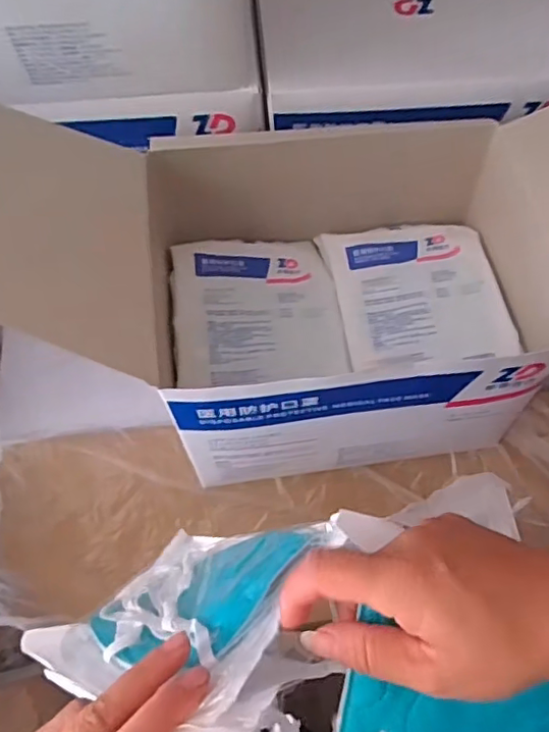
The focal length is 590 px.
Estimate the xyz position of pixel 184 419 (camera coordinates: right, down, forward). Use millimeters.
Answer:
(-54, 34, 374)

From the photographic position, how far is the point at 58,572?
1.720ft

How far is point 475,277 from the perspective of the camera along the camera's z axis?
474 millimetres

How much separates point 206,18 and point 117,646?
38.8cm

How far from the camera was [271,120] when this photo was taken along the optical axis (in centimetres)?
49.3

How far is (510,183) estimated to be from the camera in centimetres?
43.4

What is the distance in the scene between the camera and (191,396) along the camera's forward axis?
0.36m

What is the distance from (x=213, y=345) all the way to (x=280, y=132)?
0.19 m

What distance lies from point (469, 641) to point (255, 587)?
0.369 feet

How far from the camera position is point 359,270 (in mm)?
490

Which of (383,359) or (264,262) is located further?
(264,262)

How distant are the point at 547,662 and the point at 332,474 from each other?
12.58 inches

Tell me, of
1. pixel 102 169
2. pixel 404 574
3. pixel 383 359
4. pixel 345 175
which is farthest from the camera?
pixel 345 175

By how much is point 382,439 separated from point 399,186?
220 mm

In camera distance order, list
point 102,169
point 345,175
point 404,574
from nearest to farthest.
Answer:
1. point 404,574
2. point 102,169
3. point 345,175

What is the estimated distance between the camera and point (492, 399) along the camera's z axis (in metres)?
0.39

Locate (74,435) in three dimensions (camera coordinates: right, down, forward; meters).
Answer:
(-0.168, 0.061, 0.522)

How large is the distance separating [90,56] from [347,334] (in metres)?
0.26

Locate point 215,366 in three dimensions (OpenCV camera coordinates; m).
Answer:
(-0.042, 0.002, 0.444)

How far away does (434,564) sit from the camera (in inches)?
8.83

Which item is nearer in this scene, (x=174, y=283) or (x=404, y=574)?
(x=404, y=574)

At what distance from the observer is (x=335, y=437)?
17.15 inches

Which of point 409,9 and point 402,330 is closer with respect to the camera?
point 402,330
